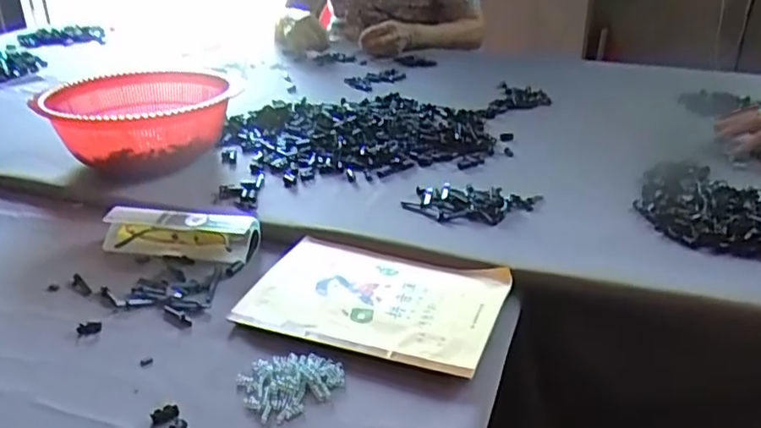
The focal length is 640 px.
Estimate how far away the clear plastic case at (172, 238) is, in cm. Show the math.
Opposite edges: (108, 229), (260, 241)
True size ≈ 15.3 cm
Size in the image = sqrt((260 - 108)^2 + (241 - 229)^2) = 152 px
Depth = focal length * true size / size in the image = 640 * 15.3 / 152 = 64.4 cm
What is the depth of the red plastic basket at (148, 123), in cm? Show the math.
Opposite edges: (29, 106), (228, 106)
True size ≈ 25.4 cm
Size in the image = 228 - 29 = 199 px
Depth = focal length * true size / size in the image = 640 * 25.4 / 199 = 81.7 cm
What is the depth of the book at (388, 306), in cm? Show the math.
Opposite edges: (259, 279), (492, 333)
True size ≈ 20.6 cm
Size in the image = sqrt((492 - 259)^2 + (333 - 279)^2) = 239 px
Depth = focal length * true size / size in the image = 640 * 20.6 / 239 = 55.2 cm
